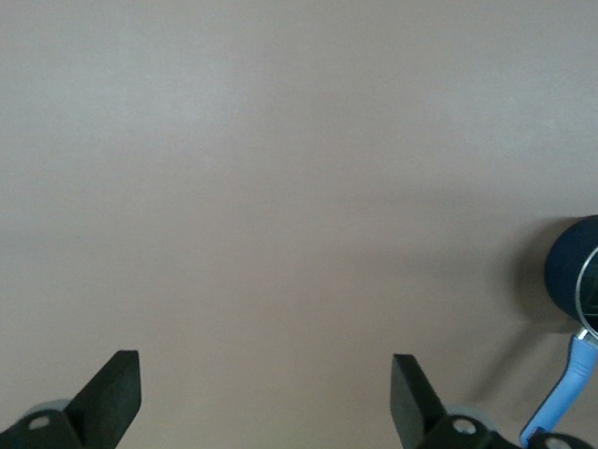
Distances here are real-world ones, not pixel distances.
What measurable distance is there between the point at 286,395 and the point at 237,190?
32.6cm

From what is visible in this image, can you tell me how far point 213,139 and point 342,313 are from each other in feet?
1.030

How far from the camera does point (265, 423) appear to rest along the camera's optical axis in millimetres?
677

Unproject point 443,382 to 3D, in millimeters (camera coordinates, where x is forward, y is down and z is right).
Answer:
(660, 241, 221)

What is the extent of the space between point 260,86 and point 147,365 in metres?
0.453

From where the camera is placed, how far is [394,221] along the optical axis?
24.26 inches

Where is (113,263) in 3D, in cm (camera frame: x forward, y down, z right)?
(63.2, 5.8, -27.6)

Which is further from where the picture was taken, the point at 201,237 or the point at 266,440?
the point at 266,440

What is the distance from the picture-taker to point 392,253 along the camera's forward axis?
625 millimetres

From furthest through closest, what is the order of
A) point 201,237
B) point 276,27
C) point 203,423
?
point 203,423 → point 201,237 → point 276,27

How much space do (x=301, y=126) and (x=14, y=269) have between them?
1.569ft

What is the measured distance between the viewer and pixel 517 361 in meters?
0.652

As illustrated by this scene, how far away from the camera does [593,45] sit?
57.0cm

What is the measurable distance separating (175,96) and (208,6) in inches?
5.04

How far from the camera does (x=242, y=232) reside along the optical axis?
62.1cm

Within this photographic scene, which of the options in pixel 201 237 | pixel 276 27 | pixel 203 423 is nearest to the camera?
pixel 276 27

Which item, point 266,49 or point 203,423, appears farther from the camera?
point 203,423

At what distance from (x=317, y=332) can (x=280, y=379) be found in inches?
3.84

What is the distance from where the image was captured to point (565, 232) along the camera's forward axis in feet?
2.001

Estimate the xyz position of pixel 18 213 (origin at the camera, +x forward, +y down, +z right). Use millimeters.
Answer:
(619, -15, -413)

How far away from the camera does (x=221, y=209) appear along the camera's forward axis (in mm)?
615

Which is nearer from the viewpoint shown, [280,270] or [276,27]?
[276,27]

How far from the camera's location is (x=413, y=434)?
125mm
